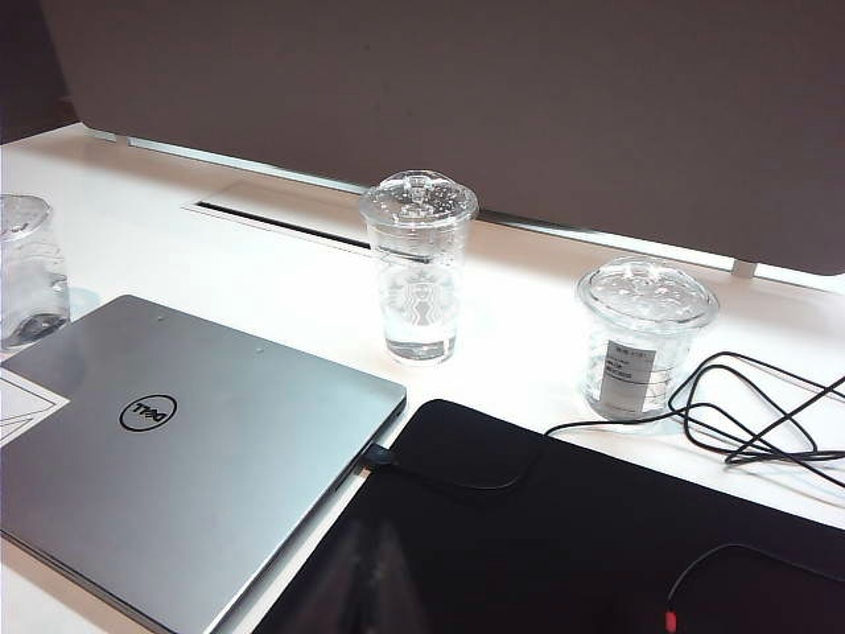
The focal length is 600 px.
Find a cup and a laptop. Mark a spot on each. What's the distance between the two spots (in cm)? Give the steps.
Cup: pixel (417, 211), depth ≈ 46.3 cm
Laptop: pixel (201, 436), depth ≈ 43.9 cm
Offset in the image plane ≈ 23.0 cm
Depth offset = 46.3 - 43.9 = 2.4 cm
Total distance = sqrt(offset in the image plane^2 + depth offset^2) = sqrt(23.0^2 + 2.4^2) = 23.1 cm
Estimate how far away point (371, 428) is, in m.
0.44
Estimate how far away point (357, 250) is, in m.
0.73
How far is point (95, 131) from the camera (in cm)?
113.9
